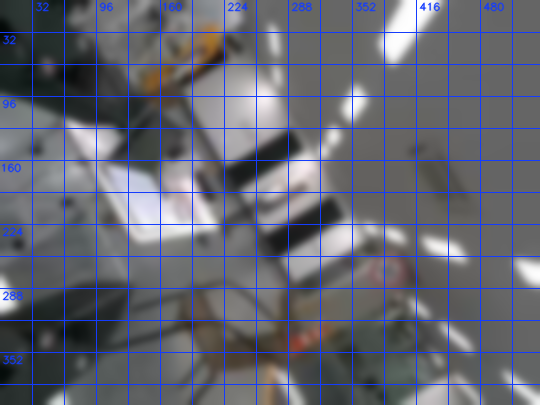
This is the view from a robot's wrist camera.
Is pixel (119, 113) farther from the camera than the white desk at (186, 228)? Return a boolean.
False
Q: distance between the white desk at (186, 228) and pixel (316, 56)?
Around 15.8 ft
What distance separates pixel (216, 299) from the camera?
Around 13.7 ft
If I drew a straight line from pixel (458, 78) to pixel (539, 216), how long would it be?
Around 4.1 ft
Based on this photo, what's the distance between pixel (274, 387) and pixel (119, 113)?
Around 14.0 ft
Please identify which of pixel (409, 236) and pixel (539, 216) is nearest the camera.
Pixel (539, 216)
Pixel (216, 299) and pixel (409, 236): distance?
Around 12.4 ft
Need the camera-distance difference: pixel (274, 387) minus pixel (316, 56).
Around -5.4 ft
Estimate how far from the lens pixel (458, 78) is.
Around 9.5 ft
